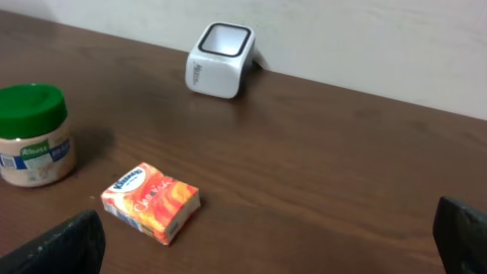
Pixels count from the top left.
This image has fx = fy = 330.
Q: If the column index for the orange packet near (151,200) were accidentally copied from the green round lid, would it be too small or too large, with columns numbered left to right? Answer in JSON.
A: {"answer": "too small"}
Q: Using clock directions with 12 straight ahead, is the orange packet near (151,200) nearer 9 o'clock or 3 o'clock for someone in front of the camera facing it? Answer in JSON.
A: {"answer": "3 o'clock"}
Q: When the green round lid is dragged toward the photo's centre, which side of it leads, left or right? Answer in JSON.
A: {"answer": "right"}
